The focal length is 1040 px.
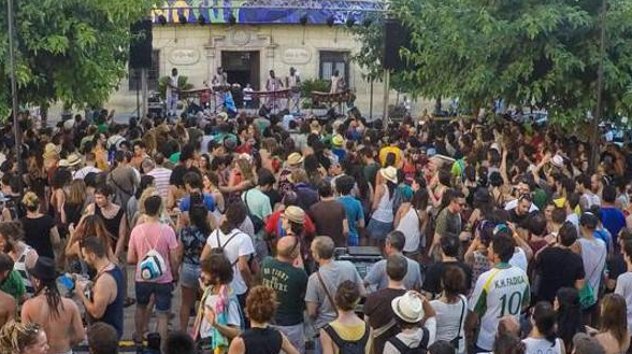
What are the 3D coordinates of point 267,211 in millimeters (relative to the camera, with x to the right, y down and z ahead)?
(-449, 315, 9513)

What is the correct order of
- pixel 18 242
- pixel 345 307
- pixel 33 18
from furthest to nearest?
1. pixel 33 18
2. pixel 18 242
3. pixel 345 307

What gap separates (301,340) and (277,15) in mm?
34927

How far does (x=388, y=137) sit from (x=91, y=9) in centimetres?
521

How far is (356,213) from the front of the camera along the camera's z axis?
9.79m

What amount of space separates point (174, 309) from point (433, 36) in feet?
36.1

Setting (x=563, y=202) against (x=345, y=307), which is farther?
(x=563, y=202)

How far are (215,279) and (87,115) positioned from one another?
2054cm

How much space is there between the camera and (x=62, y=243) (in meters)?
10.2

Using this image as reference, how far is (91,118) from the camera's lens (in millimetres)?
23300

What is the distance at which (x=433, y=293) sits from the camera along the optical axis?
7584mm

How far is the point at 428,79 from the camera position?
21.4 metres

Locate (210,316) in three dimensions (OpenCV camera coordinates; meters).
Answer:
(-0.68, 0.90, 6.67)

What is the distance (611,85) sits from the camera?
1690 cm

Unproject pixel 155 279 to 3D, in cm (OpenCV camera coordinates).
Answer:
(-130, 82, 829)

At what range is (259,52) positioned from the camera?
1700 inches

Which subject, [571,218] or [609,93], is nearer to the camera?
[571,218]

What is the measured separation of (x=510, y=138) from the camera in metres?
18.2

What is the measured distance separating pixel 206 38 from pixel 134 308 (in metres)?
33.2

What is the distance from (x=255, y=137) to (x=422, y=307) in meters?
9.56

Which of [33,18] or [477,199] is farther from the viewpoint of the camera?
[33,18]

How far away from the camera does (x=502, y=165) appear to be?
1404 centimetres

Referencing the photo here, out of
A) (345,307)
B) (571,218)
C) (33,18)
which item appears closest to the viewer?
(345,307)
